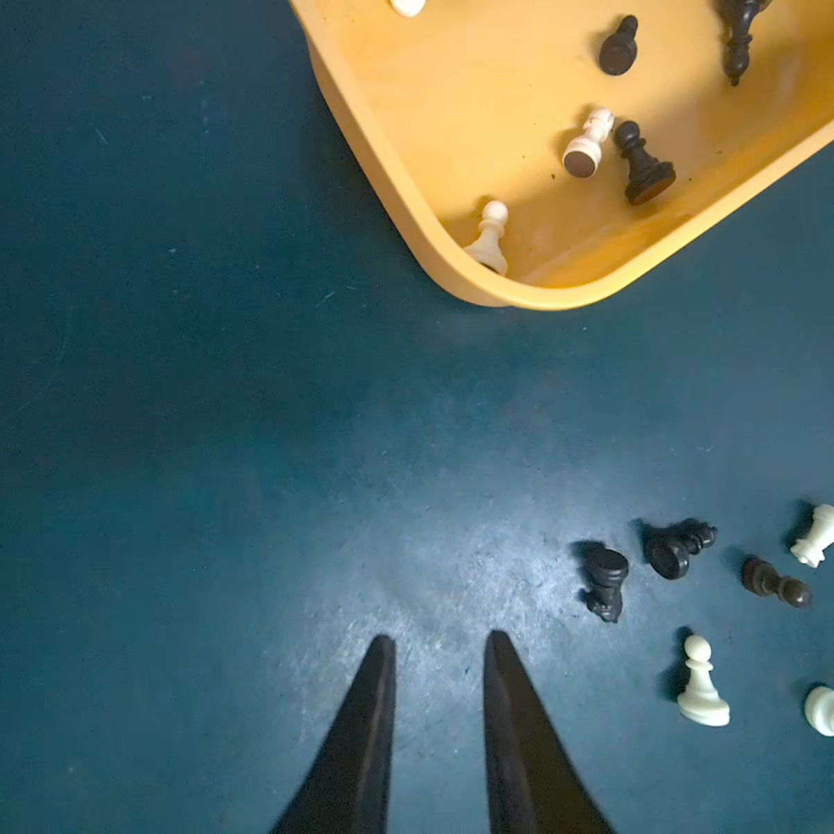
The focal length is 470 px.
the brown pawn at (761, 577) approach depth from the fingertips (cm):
10.3
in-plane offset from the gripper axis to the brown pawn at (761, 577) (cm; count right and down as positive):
(15.6, 8.3)
